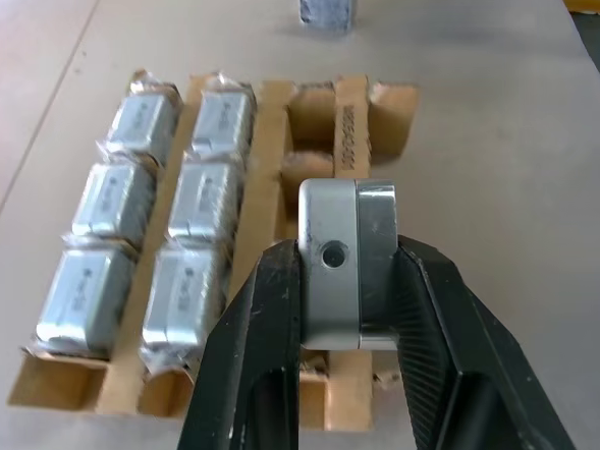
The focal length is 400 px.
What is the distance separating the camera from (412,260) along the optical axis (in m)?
0.083

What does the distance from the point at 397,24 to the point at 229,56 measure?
0.129 metres

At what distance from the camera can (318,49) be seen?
0.288 metres

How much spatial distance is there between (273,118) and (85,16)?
0.221 metres

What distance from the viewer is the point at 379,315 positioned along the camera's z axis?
87 millimetres

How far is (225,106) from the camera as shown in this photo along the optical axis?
0.676ft

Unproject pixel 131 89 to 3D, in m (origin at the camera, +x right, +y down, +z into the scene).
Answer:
(-0.094, -0.076, 0.221)

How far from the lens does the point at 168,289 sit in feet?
0.523

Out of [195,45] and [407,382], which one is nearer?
[407,382]

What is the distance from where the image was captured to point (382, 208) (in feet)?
0.301

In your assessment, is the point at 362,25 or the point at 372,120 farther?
the point at 362,25

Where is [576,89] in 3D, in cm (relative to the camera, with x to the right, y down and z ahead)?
(18.1, -9.0, 25.9)

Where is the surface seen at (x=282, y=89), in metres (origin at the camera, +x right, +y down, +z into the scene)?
(-0.010, -0.077, 0.224)

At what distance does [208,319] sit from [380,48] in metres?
0.231

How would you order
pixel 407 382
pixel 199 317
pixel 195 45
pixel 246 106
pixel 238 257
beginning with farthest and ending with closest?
pixel 195 45
pixel 246 106
pixel 238 257
pixel 199 317
pixel 407 382

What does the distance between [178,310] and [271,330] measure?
0.329 ft

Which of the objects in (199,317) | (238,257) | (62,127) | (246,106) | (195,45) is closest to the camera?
(199,317)

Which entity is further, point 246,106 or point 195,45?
point 195,45

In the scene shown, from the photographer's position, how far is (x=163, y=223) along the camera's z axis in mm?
189

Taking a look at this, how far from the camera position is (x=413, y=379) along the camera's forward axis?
7.5 centimetres

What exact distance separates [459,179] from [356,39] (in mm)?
138

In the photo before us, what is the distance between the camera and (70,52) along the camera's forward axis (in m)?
0.297

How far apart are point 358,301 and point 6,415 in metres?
0.175
